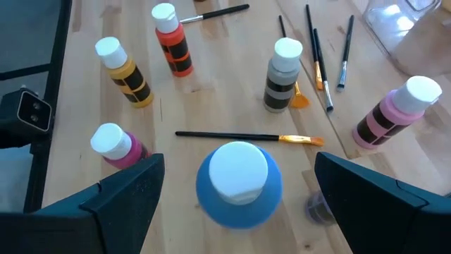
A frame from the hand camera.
> Check the length of the pink bottle near x=399, y=109.
[A] 6.4 cm
[B] 9.8 cm
B
> Please work out how wide the pink bottle near x=399, y=109 is.
[A] 2.3 cm
[B] 3.3 cm
[C] 4.8 cm
[D] 1.6 cm
B
> Length of the straight line joining the white cap near x=238, y=164 and the brush near x=290, y=138?
[A] 18.7 cm
[B] 30.7 cm
A
> Which of the pink bottle near x=399, y=109 and the brush near x=290, y=138 is the camera farther from?
[A] the pink bottle
[B] the brush
B
